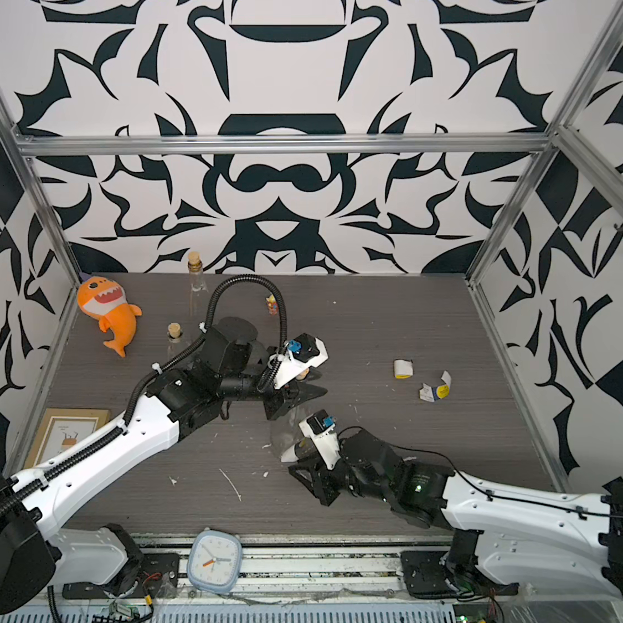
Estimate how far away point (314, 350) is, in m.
0.582
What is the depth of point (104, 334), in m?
1.045
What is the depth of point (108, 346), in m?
1.034
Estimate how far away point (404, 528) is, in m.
0.810
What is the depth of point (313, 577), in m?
0.763
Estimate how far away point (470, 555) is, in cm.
64.4
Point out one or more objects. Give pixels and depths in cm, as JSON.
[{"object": "small clear bottle with cork", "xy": [175, 330], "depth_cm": 76.5}, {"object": "wooden picture frame", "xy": [58, 427], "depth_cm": 92.3}, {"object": "orange shark plush toy", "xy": [114, 314], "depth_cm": 106.1}, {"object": "white slotted cable duct", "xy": [376, 618], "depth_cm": 72.1}, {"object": "black corrugated cable hose", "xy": [86, 450], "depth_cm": 45.3}]
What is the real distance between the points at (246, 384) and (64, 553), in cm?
30.1
